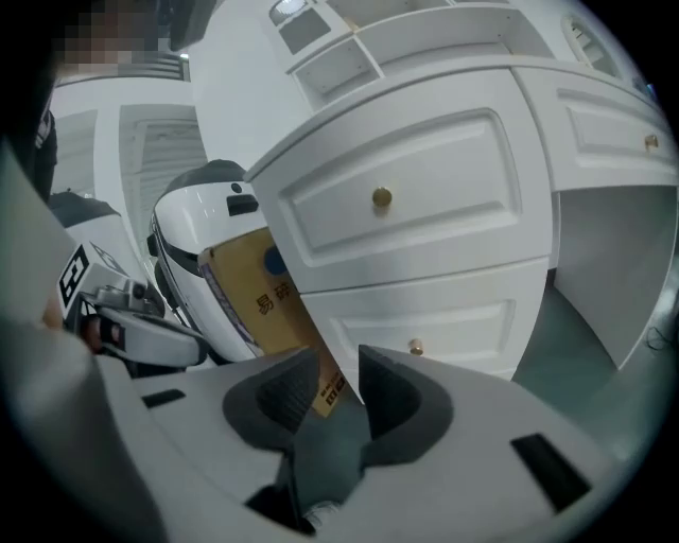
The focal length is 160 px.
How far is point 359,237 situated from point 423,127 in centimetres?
14.3

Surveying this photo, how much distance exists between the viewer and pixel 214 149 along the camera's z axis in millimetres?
779

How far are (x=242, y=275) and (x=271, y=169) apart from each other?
8.49 inches

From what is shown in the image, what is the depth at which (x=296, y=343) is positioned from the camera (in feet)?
1.291

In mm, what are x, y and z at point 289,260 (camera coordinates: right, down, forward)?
(-83, -12, 265)

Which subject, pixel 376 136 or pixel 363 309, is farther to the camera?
pixel 363 309

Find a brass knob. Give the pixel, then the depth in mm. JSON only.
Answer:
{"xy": [381, 195], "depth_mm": 147}

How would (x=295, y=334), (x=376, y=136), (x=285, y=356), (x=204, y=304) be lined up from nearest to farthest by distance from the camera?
(x=285, y=356) < (x=376, y=136) < (x=295, y=334) < (x=204, y=304)

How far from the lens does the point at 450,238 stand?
0.505 feet

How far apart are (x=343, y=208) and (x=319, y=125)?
0.109m

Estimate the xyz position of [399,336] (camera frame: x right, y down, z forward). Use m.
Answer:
(0.099, 0.113, 0.239)

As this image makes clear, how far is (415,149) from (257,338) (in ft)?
1.455

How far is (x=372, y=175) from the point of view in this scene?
162mm

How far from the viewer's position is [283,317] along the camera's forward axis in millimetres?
375

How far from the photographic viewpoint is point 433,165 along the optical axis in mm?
133

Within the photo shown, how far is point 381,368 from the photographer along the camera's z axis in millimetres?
76

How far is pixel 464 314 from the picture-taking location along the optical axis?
179 mm

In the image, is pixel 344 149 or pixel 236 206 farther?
pixel 236 206

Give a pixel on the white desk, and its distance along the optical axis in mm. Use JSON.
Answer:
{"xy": [447, 159], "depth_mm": 124}

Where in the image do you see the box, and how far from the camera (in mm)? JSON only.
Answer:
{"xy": [265, 297], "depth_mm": 345}
